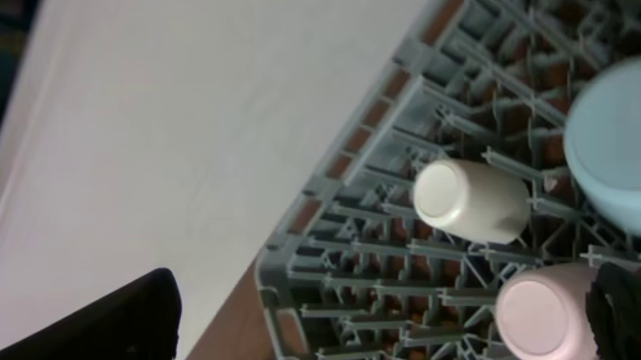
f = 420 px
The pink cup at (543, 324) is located 19.9cm from the end effector's fingertips.
